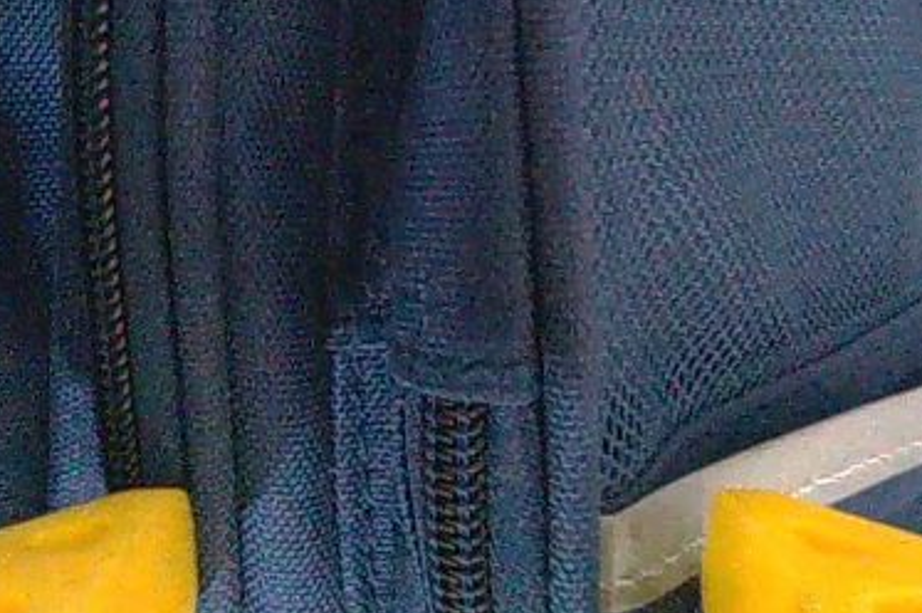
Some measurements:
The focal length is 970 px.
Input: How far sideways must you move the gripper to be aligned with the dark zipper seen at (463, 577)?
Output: right by 0.002 meters
